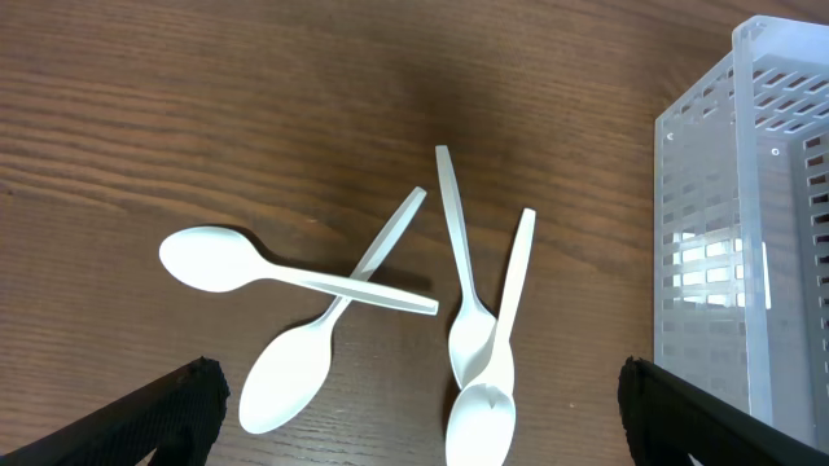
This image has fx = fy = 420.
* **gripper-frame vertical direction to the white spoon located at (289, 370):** Down
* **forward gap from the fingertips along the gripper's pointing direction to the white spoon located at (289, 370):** 4.1 in
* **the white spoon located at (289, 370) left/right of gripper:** Left
